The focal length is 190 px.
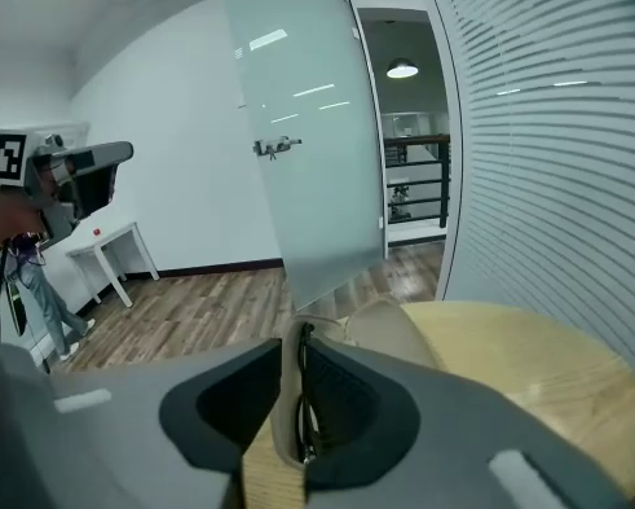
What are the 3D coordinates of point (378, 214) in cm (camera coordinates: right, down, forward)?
(48.6, -31.5, 151.5)

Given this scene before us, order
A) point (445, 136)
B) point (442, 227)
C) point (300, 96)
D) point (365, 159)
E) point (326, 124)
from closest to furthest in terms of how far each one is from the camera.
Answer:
point (300, 96), point (326, 124), point (365, 159), point (445, 136), point (442, 227)

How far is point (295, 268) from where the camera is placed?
46.93 inches

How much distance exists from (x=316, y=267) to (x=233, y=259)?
3.279 ft

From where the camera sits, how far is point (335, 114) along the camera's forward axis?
3.345 ft

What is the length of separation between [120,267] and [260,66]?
2964 millimetres

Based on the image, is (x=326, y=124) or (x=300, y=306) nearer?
(x=326, y=124)

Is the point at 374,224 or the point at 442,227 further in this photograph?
the point at 442,227

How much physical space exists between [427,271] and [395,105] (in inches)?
63.58

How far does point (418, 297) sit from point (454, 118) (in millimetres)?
1080

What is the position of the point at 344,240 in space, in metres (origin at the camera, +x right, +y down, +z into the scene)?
(0.192, -0.099, 1.370)

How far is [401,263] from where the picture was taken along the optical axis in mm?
1595

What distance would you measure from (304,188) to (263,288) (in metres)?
0.962

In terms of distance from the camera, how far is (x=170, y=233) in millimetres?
1681

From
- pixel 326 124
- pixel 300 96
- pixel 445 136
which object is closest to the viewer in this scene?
pixel 300 96

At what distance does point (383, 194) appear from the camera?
147.6 centimetres

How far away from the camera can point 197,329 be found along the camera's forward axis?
124.2 centimetres

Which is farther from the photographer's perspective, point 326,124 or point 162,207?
point 162,207

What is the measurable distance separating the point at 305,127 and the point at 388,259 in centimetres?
124.3

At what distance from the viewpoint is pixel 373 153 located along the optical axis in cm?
128.0

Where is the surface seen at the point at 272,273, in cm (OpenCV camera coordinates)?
(-42.5, 18.6, 180.0)

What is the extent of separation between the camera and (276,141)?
2.765 feet

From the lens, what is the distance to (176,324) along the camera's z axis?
4.250ft
